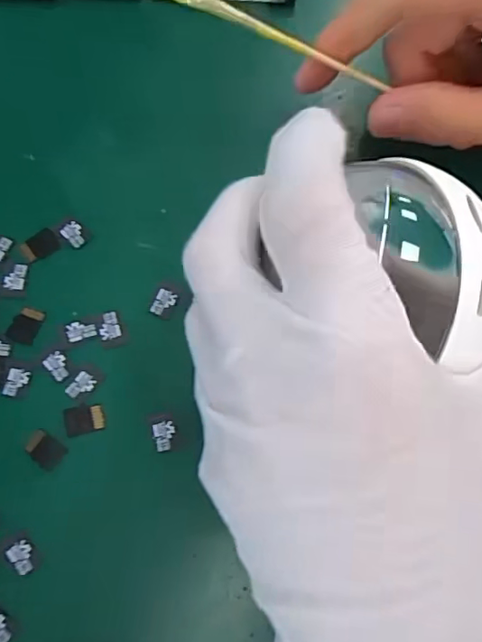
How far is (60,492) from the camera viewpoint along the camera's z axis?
7.51 inches

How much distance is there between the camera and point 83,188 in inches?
9.05

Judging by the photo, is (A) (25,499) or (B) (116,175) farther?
(B) (116,175)

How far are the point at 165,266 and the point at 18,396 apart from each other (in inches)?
3.05

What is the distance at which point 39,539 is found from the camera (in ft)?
0.613

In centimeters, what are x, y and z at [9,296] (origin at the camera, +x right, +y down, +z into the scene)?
(-9.4, -0.9, 21.7)

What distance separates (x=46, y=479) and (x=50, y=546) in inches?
0.96

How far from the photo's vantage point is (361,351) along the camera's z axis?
11.3cm

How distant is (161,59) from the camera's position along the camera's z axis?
8.96 inches

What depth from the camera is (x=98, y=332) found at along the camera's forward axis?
0.211 m

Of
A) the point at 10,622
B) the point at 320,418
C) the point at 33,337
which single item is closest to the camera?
the point at 320,418

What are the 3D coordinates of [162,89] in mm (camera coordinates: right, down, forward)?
(-32, -94, 228)

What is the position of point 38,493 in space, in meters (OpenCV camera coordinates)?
(-0.075, 0.065, 0.191)

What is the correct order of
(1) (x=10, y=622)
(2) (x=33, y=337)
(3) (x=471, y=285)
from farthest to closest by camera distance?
(2) (x=33, y=337), (1) (x=10, y=622), (3) (x=471, y=285)

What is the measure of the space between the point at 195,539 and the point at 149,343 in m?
0.077

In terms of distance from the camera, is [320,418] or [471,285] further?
[471,285]

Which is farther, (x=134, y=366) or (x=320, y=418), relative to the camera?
(x=134, y=366)

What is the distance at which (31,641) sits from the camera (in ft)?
0.573

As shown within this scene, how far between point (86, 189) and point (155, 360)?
0.265ft

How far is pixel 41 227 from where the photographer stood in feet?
0.743

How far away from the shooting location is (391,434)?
0.111 m

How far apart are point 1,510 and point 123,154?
0.150 metres

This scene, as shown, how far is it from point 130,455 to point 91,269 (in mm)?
79
